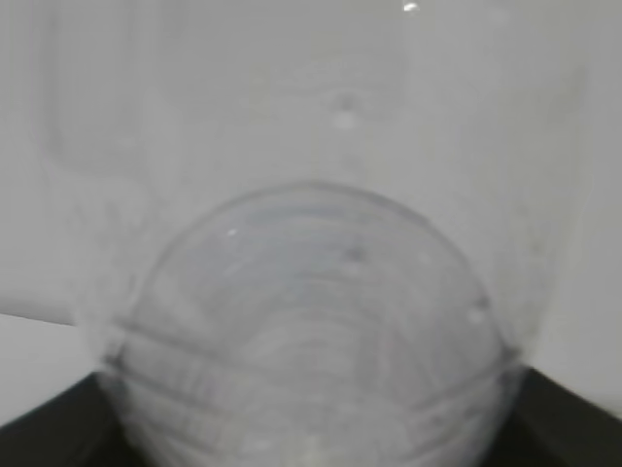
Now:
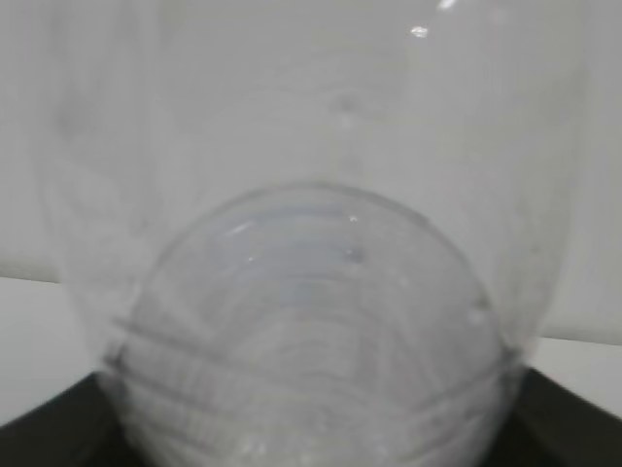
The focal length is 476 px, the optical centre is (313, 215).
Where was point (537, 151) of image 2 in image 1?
[587, 221]
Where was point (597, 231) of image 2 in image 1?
out of view
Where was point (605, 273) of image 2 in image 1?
out of view
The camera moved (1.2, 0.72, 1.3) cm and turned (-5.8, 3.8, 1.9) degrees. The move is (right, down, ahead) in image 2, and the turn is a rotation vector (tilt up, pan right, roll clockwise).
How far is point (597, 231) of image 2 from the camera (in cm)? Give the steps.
Same point in image 1: out of view, so can't triangulate
Estimated depth ≈ 33.2 cm
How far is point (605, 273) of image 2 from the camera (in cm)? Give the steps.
Same point in image 1: out of view, so can't triangulate
Estimated depth ≈ 35.4 cm
